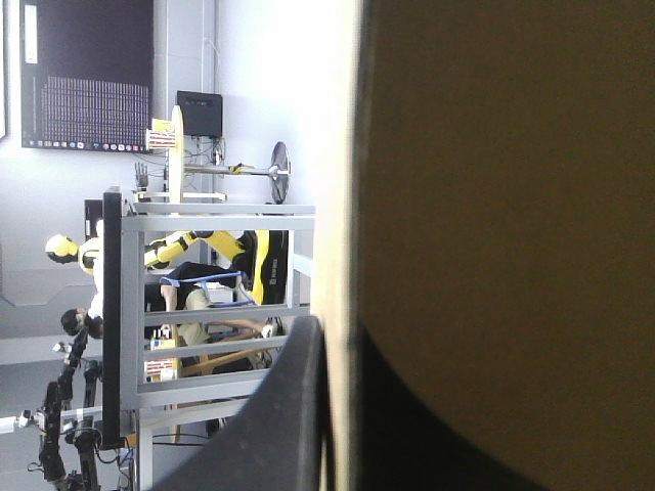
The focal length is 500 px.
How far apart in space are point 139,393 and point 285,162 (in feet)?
7.17

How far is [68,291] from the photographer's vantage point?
4.94m

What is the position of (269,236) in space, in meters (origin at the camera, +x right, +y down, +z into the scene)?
(-0.371, 0.112, 3.465)

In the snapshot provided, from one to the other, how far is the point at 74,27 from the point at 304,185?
3.22 metres

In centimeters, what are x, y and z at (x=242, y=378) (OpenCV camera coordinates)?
(-28.1, 54.8, 175.2)

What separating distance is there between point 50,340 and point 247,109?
9.575ft

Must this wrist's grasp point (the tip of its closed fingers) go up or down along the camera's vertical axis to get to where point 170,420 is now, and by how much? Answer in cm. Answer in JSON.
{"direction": "down", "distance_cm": 66.7}

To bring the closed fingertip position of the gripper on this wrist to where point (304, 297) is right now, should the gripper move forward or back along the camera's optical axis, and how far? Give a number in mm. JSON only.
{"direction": "forward", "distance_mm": 3123}

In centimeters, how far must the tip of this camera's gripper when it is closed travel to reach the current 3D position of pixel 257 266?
347.1

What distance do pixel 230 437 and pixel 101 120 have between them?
545.8 cm

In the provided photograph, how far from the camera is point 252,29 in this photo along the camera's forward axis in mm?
4364

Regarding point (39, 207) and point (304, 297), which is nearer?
point (304, 297)

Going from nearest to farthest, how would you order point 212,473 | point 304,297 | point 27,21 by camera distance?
1. point 212,473
2. point 304,297
3. point 27,21

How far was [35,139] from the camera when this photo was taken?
476.6 centimetres

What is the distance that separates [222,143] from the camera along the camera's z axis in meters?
5.30

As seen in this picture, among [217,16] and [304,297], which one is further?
[217,16]

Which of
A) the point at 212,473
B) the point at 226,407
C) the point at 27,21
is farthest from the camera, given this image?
the point at 27,21

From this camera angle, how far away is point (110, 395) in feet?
4.99

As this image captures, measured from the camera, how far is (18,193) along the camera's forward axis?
185.89 inches

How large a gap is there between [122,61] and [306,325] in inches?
217.79

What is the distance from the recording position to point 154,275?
3.76 meters

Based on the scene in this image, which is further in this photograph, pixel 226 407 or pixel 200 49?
pixel 200 49

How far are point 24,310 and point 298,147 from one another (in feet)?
10.88

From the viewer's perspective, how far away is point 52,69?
4.81 metres

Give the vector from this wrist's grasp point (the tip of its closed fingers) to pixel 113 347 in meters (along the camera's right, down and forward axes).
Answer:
(-0.625, 0.345, 1.391)

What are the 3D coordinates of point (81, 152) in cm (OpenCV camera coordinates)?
(-233.9, -65.4, 492.9)

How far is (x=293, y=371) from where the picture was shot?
0.09 metres
